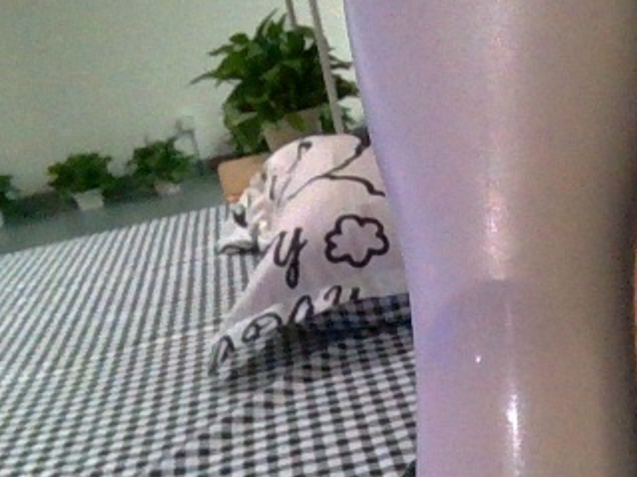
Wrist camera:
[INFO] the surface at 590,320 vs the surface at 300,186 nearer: The surface at 590,320.
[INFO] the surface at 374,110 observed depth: 95 mm.
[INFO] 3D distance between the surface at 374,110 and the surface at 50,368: 1081 mm.
